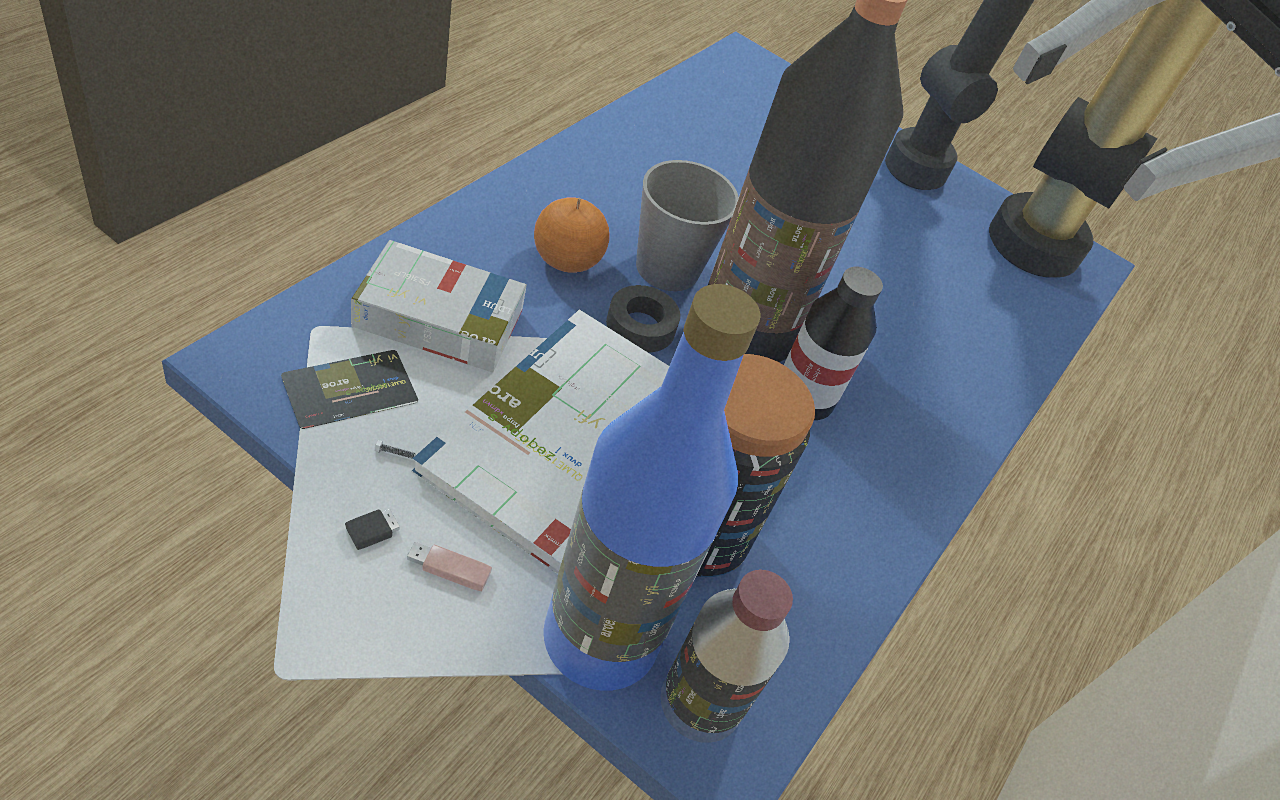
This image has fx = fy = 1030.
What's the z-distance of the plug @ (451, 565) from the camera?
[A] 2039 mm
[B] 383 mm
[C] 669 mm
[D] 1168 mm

C

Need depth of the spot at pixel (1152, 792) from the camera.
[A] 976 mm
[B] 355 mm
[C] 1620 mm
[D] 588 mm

A

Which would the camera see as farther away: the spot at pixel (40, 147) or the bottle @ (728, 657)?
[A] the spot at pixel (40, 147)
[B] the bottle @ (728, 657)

A

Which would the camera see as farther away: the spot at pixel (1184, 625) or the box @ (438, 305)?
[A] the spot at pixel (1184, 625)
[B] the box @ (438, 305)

A

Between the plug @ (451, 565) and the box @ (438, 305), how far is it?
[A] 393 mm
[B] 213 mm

B

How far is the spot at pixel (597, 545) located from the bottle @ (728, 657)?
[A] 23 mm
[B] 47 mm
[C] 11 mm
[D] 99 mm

D

